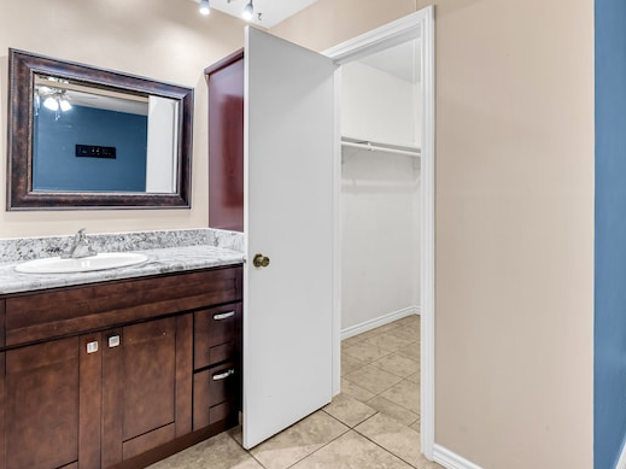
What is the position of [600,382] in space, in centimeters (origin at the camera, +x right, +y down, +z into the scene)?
(109, 56, 152)

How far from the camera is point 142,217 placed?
2.26 metres

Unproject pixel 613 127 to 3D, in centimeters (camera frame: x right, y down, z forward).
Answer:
(125, -45, 164)

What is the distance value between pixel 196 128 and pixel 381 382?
2111 millimetres

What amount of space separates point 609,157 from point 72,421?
2.40 metres

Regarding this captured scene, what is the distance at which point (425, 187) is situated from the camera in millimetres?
1875

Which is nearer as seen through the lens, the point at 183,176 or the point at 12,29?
the point at 12,29

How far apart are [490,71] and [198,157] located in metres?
1.71

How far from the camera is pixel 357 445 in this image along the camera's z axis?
6.60 ft

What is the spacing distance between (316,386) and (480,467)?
923 millimetres

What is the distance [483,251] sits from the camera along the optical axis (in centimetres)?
171

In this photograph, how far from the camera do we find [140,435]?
5.66 ft

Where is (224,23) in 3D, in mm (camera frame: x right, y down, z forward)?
(-593, -1418, 2554)

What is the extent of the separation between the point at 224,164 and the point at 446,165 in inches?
50.8

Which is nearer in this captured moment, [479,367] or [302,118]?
[479,367]

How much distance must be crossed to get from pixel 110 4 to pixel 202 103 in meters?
0.70

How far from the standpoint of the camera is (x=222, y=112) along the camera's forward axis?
2.36 metres

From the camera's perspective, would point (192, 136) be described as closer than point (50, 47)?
No

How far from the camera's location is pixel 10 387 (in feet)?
4.54

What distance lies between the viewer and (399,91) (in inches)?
154

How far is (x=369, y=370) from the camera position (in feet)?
9.49
